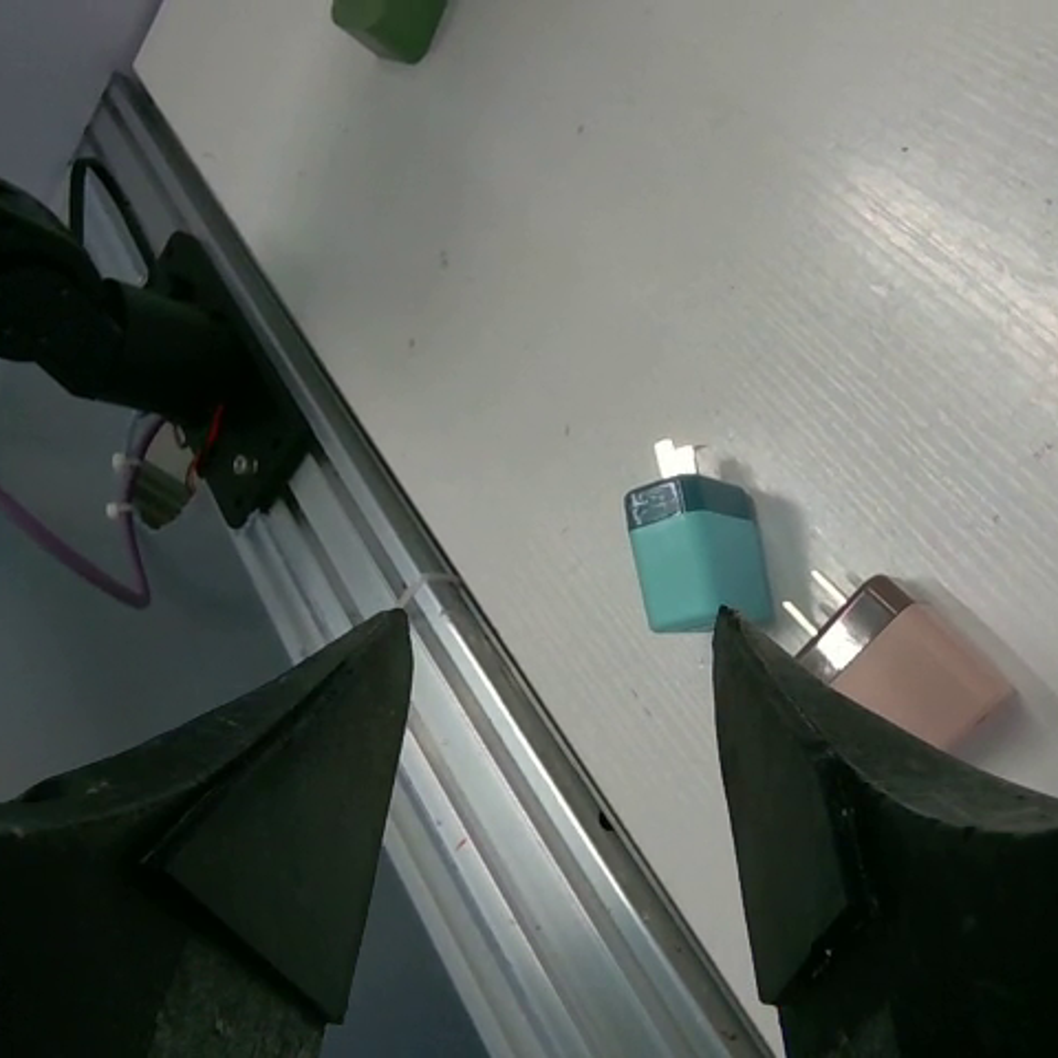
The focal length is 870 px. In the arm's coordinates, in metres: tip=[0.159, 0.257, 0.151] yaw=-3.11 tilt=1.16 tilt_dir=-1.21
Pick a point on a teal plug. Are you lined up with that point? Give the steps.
Teal plug: at (695, 541)
Spot straight below the gripper: (825, 649)
Error right in the image ≈ -0.033 m
Error up in the image ≈ 0.032 m
Image right, in the arm's axes = (cos(yaw), sin(yaw)) = (cos(-3.11), sin(-3.11)) = (-1.000, -0.032)
Image up, in the arm's axes = (-sin(yaw), cos(yaw)) = (0.032, -1.000)
Move = error right * image right + error up * image up = -0.033 * (-1.000, -0.032) + 0.032 * (0.032, -1.000) = (0.034, -0.031) m
New position = tip + move = (0.159, 0.257) + (0.034, -0.031) = (0.193, 0.226) m
Distance to move = sqrt(0.034^2 + (-0.031)^2) = 0.046 m
Lined up (within 0.02 m)? 0.046 >= 0.02, so no
